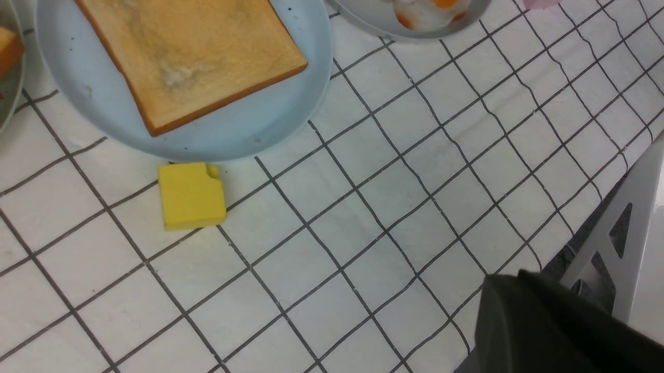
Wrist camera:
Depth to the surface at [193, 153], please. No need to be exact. Approximately 32 centimeters.
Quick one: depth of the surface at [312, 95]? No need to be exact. I'd say 36 centimeters.
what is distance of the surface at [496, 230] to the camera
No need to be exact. I'd estimate 39 centimeters.
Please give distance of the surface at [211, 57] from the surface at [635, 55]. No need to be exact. Approximately 45 centimeters.
